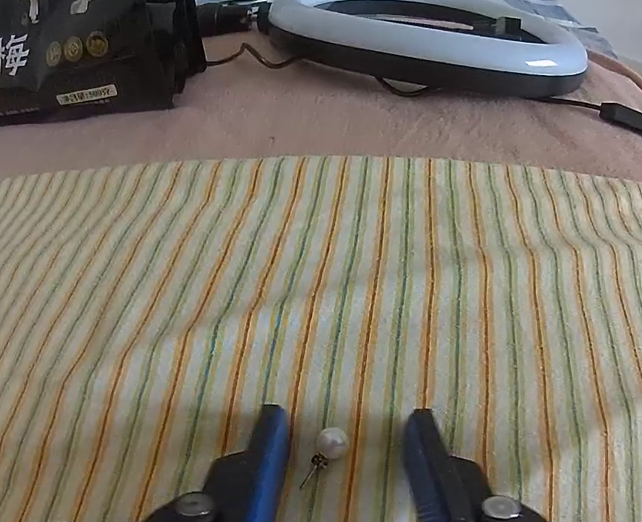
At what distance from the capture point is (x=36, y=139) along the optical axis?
0.837 feet

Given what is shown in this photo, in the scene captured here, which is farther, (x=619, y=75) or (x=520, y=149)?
(x=619, y=75)

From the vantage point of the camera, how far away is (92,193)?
199 mm

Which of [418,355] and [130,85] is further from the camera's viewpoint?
[130,85]

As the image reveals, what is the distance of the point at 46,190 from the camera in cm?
20.3

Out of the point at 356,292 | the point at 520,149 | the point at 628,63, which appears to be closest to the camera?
the point at 356,292

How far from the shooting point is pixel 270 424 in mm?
103

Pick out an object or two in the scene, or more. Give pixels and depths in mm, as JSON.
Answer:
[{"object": "striped yellow-green cloth", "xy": [486, 302], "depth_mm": 147}]

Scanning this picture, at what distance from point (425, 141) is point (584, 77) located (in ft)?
0.53

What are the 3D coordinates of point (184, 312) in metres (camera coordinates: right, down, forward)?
(-0.045, 0.017, 0.148)

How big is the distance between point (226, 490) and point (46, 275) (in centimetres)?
13.0

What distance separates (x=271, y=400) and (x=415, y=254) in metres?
0.07

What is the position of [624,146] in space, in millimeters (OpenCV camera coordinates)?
(184, -74, 233)

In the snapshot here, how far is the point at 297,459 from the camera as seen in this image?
0.11 meters

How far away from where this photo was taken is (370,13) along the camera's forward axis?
39.1 cm

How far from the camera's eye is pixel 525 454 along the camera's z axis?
0.11 meters

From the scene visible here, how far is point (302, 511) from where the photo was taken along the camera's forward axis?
4.08 inches

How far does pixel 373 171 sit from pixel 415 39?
0.11 metres
